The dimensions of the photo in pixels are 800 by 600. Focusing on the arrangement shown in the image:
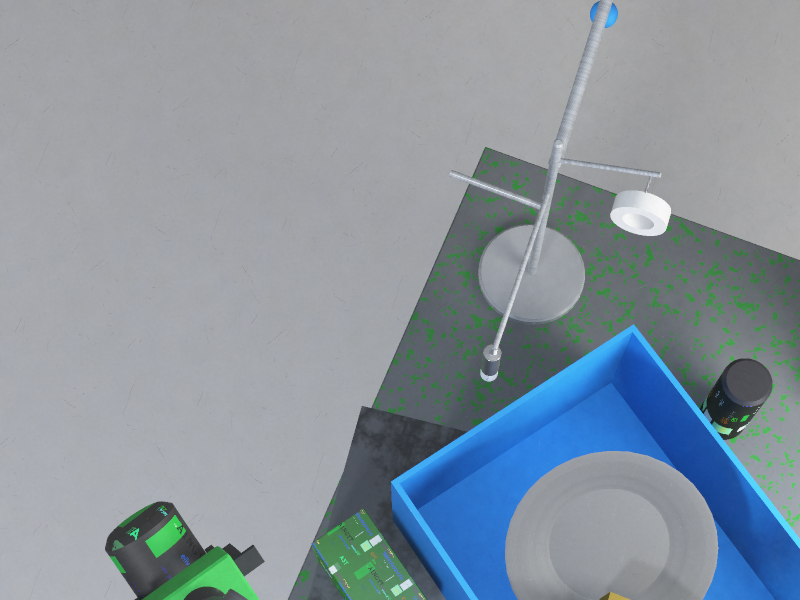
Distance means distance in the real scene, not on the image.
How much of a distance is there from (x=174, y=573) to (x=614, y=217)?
55.0 centimetres

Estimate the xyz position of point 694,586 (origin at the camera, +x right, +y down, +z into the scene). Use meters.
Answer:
(0.289, 0.282, 1.400)

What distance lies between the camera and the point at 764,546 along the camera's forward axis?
4.816 feet

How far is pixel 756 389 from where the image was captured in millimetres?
1480

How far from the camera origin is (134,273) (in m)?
2.453

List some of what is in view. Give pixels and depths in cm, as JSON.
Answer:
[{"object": "can", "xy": [737, 396], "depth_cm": 147.7}]

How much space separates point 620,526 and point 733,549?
0.705ft

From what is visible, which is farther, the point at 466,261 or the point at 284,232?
the point at 284,232

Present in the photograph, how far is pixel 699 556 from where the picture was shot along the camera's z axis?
4.576 feet

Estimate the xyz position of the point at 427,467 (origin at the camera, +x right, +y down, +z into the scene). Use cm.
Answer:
(2.7, 16.7, 142.4)

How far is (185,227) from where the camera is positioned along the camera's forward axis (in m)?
2.485

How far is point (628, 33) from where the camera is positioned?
8.603 feet

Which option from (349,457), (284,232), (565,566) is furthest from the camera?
(284,232)

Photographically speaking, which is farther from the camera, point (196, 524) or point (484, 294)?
point (196, 524)

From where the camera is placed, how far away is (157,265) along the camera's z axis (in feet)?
8.066

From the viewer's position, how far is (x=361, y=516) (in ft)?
4.906

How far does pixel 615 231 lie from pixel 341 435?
0.801 m

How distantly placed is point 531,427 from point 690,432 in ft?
0.589
